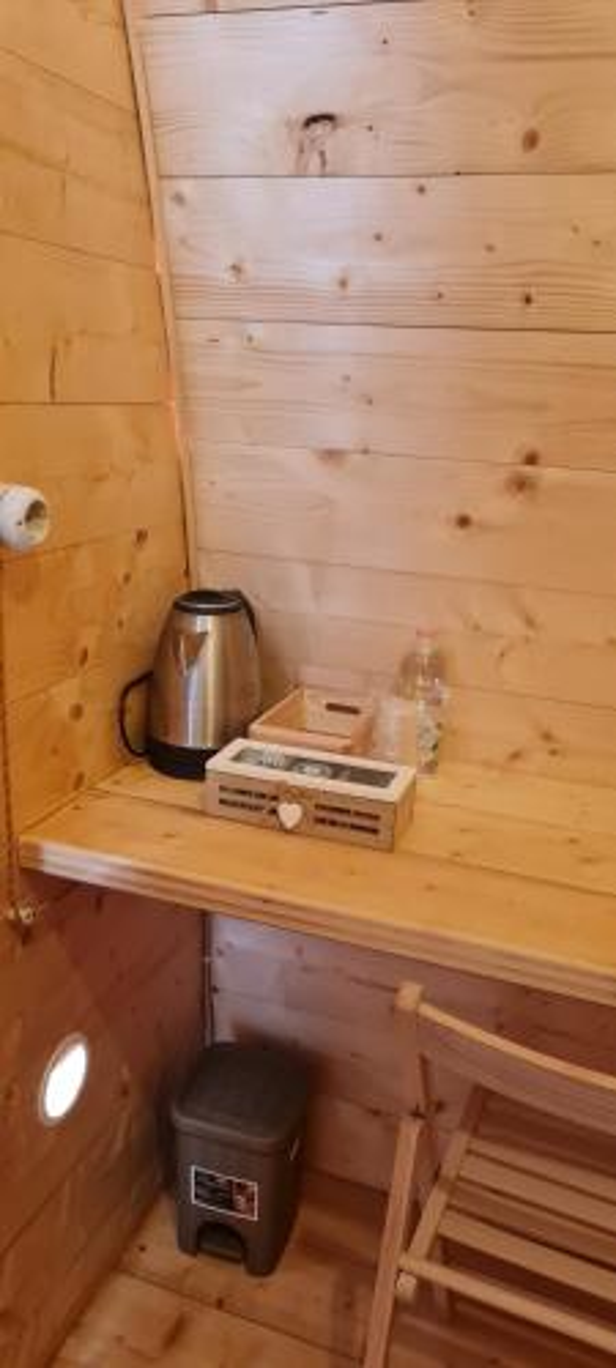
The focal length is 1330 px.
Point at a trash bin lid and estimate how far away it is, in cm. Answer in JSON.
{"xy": [245, 1095], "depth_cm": 181.4}
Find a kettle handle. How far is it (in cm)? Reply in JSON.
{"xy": [121, 715], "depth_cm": 167.2}
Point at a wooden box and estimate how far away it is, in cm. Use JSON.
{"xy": [310, 792], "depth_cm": 151.2}
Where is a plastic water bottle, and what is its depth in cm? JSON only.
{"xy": [428, 701], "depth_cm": 171.4}
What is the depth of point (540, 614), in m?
1.637
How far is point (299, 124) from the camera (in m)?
1.451
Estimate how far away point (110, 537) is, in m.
1.589
